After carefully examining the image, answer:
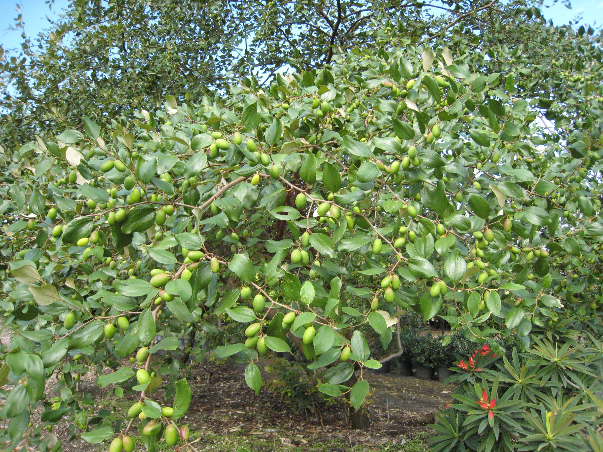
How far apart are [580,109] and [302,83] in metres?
1.91

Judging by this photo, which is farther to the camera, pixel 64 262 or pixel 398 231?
pixel 64 262

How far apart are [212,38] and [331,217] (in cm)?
343

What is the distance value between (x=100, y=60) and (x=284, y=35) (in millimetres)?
1885

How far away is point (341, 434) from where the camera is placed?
13.3ft

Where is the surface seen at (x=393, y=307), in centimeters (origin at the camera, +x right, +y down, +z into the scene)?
(81, 71, 342)

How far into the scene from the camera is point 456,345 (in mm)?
7773

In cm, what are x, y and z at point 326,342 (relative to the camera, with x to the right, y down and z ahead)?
(6, 25, 86)

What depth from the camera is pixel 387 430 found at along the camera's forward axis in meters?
4.15

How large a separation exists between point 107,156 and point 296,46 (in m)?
3.04

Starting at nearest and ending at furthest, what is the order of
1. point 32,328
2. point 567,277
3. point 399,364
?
point 32,328 → point 567,277 → point 399,364

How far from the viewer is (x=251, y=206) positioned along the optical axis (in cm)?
122

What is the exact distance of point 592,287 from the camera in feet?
8.50

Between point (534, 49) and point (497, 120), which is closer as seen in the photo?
point (497, 120)

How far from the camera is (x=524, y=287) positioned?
3.46ft

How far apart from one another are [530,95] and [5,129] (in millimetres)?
4540

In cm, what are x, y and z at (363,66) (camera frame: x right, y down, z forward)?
(35, -90, 220)

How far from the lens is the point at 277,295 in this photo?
197cm

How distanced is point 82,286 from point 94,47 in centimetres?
308

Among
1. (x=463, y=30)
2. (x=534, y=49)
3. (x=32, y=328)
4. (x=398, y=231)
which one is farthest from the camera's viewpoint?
(x=463, y=30)

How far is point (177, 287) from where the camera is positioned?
869 mm

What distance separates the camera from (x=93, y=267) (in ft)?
5.78

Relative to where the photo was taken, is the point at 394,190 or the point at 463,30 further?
the point at 463,30
